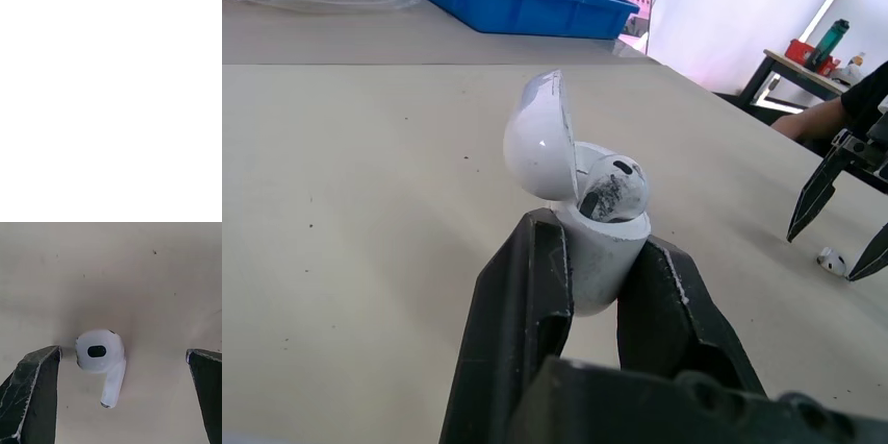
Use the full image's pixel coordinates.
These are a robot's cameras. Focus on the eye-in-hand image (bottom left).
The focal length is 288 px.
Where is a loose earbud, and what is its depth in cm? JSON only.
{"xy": [97, 351], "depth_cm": 10.1}
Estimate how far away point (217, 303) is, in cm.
9.9
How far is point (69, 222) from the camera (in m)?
0.09
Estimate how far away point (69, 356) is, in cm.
10.7
